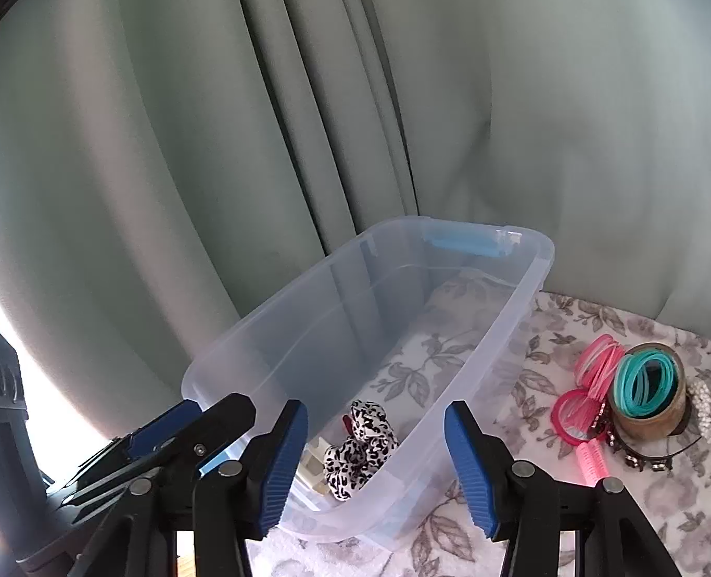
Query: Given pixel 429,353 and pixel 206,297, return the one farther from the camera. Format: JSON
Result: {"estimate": "pixel 429,353"}
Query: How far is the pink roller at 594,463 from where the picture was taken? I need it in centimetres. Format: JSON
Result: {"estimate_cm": 19.3}
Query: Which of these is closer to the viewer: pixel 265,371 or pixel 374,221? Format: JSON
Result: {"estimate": "pixel 265,371"}
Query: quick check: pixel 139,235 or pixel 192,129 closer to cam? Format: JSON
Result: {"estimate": "pixel 139,235"}
